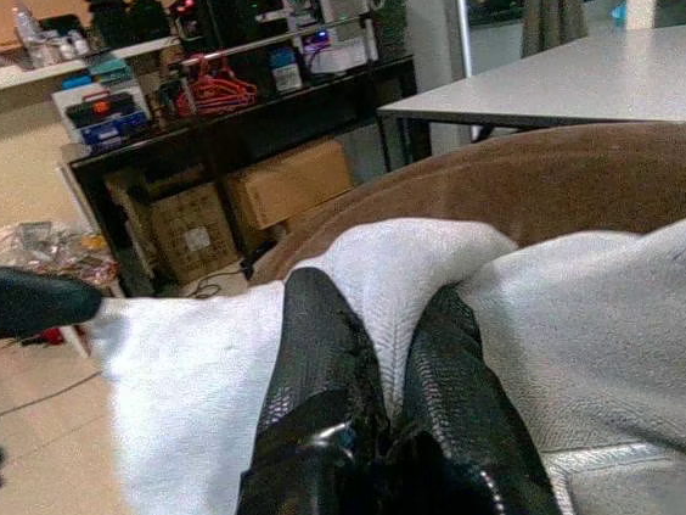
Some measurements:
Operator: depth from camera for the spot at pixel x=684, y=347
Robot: Approximately 0.080 m.
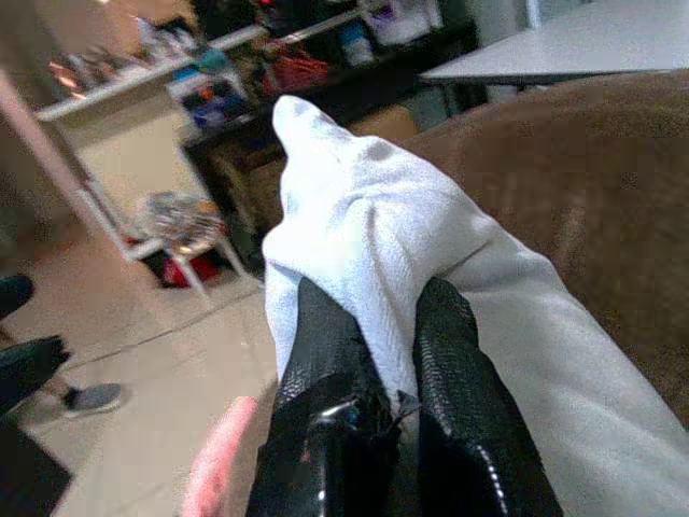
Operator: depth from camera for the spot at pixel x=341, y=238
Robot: Approximately 0.079 m.
